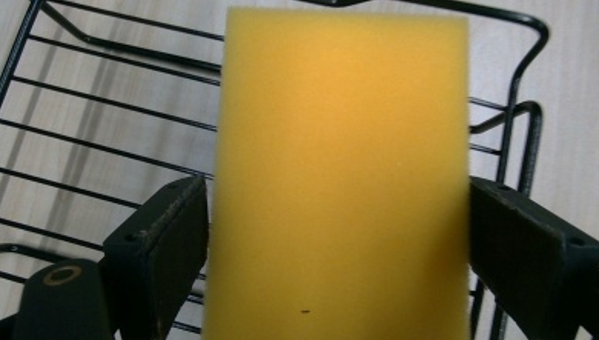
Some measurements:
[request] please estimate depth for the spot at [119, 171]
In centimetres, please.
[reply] 15.6 cm.
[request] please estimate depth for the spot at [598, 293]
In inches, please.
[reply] 2.4 in, roughly.
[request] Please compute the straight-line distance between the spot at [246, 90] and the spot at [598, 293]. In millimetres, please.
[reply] That's roughly 90 mm.
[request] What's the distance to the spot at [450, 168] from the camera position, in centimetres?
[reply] Roughly 8.8 cm from the viewpoint.
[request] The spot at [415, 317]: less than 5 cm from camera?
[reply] No.
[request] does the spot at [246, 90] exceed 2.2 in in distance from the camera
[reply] Yes.
